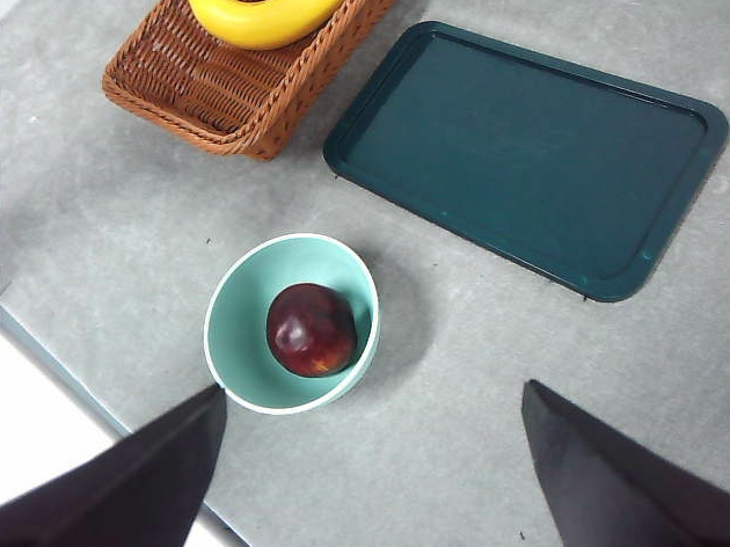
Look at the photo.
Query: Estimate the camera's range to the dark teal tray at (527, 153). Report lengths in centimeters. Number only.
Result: 38.8
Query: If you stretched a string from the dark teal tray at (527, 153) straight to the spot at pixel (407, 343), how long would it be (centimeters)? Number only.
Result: 16.8
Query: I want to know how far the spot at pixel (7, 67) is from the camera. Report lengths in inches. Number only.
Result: 24.9
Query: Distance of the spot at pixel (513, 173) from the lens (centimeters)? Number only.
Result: 38.5
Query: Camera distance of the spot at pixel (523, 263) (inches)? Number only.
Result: 14.0
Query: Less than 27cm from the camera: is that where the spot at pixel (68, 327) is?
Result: nope
